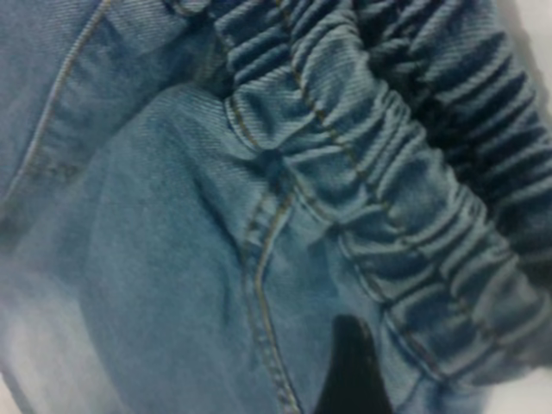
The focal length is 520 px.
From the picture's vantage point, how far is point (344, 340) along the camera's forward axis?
11.0 centimetres

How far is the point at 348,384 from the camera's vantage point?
93mm

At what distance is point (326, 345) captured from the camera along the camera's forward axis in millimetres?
177
